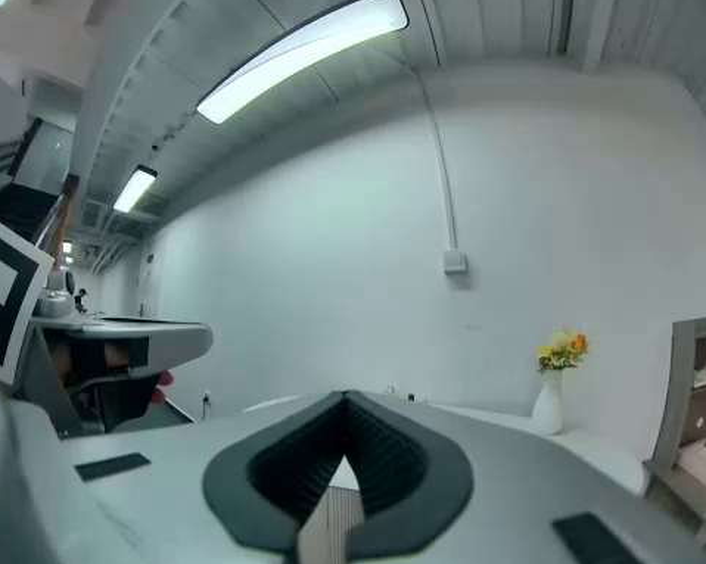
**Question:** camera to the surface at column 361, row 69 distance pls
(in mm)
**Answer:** 1097

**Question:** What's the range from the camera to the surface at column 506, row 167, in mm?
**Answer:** 816

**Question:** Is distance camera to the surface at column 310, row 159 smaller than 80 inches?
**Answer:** yes

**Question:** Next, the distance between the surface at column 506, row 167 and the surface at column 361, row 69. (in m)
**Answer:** 1.093

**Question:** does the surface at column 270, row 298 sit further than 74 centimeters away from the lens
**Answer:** yes

